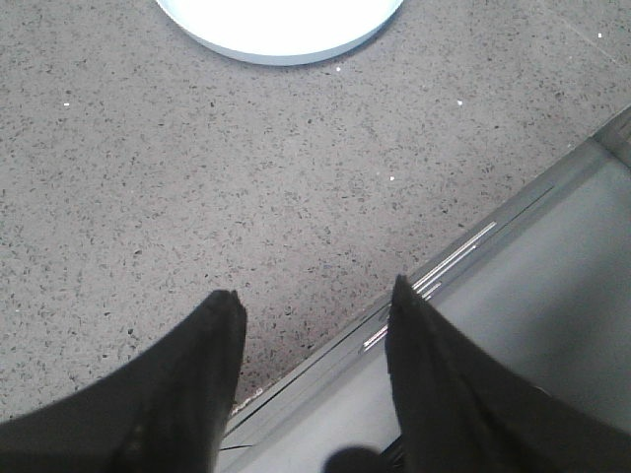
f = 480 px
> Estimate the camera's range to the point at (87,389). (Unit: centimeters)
7.5 cm.
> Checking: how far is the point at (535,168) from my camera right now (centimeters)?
28.9 cm.
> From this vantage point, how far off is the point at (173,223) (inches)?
10.6 in.
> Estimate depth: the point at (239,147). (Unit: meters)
0.291 m.
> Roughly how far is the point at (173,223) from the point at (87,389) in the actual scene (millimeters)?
201 mm.
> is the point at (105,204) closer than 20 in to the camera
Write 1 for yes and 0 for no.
1
